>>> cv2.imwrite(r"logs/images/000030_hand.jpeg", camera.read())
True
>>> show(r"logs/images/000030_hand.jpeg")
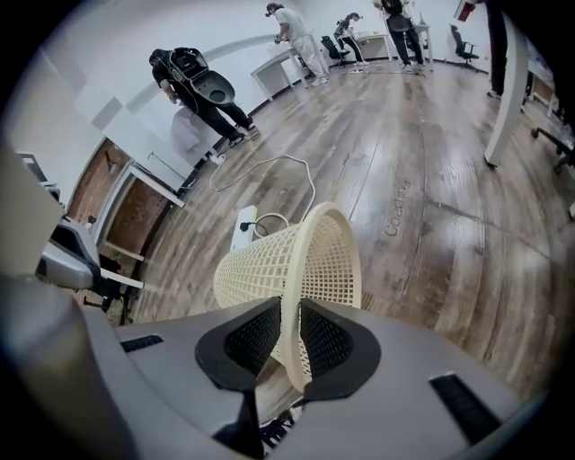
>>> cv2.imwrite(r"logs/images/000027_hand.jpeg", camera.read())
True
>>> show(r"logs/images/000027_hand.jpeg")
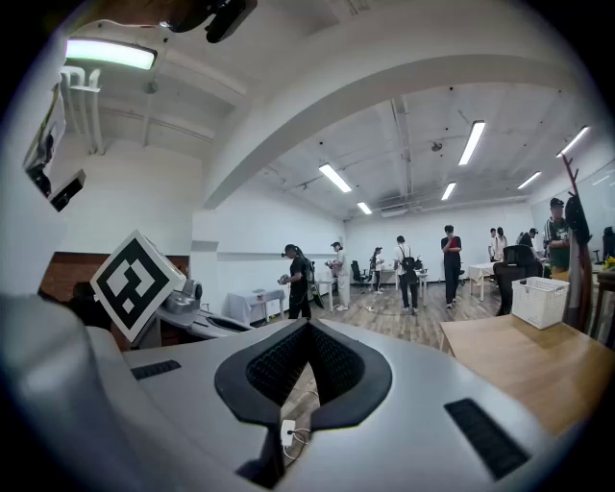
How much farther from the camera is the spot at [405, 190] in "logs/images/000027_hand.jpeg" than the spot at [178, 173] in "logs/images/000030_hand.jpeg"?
2499 mm.
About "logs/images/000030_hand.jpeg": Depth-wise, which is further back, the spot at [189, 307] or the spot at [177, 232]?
The spot at [177, 232].
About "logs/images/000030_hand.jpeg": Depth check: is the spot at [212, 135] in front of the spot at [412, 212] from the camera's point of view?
No.
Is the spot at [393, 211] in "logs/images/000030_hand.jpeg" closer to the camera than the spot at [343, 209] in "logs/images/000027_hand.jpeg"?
Yes.
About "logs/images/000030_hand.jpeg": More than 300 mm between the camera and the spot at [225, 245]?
Yes.
